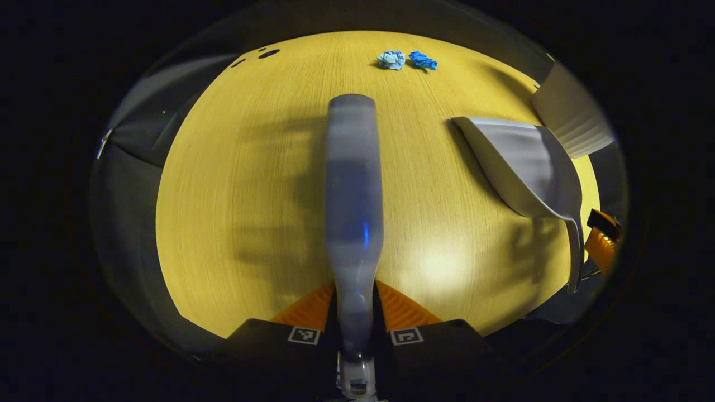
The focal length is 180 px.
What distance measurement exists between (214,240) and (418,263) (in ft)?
0.736

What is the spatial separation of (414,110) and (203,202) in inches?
11.26

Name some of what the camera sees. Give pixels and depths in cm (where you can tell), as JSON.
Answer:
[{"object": "bin", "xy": [570, 117]}, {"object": "small broom", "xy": [353, 190]}, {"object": "yellow desktop", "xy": [234, 212], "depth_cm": 16.0}, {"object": "dustpan", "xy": [525, 167]}]

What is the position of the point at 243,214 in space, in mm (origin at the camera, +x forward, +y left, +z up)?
(160, 117, -13)

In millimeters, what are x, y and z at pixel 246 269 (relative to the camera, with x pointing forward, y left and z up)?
(151, 116, -79)

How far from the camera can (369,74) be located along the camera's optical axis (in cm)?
18.8

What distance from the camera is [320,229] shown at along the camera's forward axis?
0.157 meters

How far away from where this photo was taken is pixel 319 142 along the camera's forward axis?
0.557 ft

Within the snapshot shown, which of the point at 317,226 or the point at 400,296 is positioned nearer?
the point at 400,296

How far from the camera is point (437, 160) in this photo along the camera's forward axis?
16.7 cm

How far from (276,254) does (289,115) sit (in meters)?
0.175

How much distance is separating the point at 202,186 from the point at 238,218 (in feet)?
0.259

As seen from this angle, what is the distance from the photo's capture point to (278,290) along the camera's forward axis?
149mm

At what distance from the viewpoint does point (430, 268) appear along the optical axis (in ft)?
0.502

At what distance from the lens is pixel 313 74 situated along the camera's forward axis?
0.610 ft

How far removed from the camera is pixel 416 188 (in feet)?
0.538

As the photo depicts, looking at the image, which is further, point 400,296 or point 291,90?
point 291,90
